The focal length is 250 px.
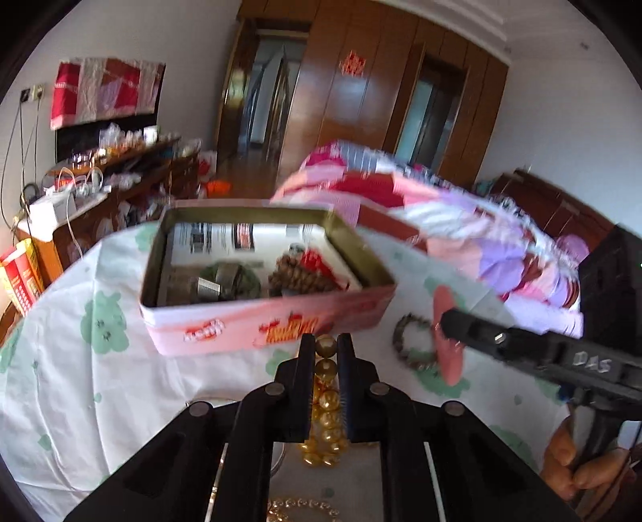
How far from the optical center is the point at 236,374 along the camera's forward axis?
150 millimetres

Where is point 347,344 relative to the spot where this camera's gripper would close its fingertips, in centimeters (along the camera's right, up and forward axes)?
(1.1, 0.4, -2.0)

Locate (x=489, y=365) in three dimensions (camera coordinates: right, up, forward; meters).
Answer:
(0.168, -0.089, 0.196)

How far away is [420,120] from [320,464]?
159.67 inches

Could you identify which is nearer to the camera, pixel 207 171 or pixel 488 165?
pixel 207 171

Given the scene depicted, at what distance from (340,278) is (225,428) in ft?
0.632

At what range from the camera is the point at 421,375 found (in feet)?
0.594

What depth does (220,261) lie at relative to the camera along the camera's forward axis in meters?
0.232

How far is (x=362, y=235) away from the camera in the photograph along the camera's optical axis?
353mm

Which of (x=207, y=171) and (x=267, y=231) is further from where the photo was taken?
(x=207, y=171)

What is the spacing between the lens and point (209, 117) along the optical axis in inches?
83.95

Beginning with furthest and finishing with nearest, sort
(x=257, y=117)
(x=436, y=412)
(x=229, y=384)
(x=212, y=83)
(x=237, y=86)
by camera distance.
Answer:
(x=257, y=117) > (x=237, y=86) > (x=212, y=83) > (x=229, y=384) > (x=436, y=412)

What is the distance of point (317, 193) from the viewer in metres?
0.602

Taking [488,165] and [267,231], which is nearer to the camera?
[267,231]

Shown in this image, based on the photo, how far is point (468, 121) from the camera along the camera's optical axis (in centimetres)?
232.4

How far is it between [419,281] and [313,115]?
2896 millimetres

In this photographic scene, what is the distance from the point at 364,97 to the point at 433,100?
130.9cm

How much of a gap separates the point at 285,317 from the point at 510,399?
222 millimetres

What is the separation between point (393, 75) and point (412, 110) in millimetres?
951

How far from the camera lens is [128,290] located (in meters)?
0.169

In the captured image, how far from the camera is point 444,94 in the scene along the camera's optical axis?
240.3 cm

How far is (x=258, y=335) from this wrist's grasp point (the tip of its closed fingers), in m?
0.054

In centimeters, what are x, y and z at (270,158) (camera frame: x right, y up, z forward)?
(-82.3, 182.5, 343.1)

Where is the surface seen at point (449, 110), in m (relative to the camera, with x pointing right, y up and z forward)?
(1.595, 2.112, 2.293)

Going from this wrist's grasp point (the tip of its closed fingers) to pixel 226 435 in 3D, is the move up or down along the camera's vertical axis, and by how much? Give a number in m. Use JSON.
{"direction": "down", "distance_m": 0.018}

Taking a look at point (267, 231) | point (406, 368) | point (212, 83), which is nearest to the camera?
point (406, 368)

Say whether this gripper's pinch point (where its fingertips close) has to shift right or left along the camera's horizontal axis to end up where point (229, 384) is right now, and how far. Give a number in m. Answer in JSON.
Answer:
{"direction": "left", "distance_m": 0.061}
